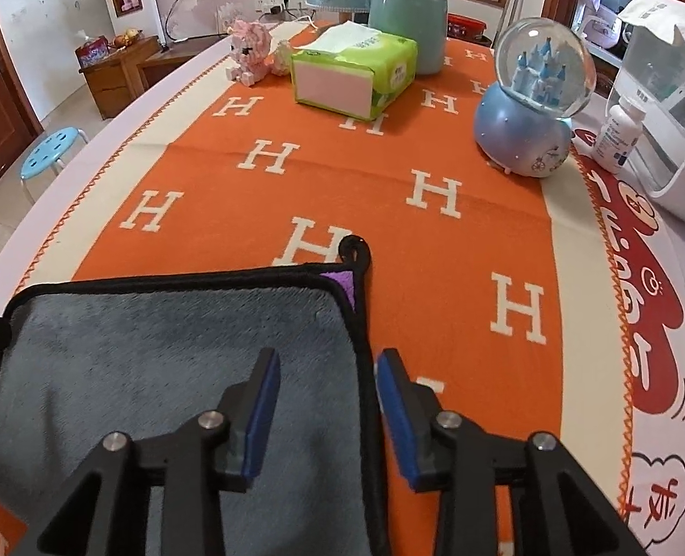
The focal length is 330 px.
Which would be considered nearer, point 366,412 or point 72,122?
point 366,412

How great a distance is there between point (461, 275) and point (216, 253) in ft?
0.561

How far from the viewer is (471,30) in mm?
1071

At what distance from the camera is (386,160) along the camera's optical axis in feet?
0.914

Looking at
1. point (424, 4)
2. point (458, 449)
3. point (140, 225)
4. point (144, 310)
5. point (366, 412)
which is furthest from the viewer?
point (424, 4)

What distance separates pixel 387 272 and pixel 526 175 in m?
0.192

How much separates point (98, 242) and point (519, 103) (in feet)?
1.269

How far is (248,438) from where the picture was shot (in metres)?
0.072

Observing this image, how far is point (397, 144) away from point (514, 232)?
0.445ft

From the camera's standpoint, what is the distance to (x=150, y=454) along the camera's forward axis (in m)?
0.063

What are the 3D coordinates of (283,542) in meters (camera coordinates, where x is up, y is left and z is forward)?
(-0.130, 0.027, 0.120)

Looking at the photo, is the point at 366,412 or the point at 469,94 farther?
the point at 469,94

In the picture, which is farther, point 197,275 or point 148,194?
point 148,194

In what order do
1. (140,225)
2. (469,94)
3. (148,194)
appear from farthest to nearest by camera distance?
1. (469,94)
2. (148,194)
3. (140,225)

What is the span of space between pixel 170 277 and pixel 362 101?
0.794ft

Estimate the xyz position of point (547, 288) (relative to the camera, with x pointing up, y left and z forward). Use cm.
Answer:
(-0.8, -15.3, 21.2)

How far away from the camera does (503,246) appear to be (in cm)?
23.0

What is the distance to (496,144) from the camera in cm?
26.6

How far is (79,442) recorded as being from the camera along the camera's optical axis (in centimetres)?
13.6

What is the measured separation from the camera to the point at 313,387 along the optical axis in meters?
0.162

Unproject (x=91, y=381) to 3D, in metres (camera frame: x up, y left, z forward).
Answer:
(-0.067, 0.159, 0.157)

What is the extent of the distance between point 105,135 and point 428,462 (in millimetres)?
484

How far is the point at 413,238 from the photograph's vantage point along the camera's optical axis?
0.760 feet
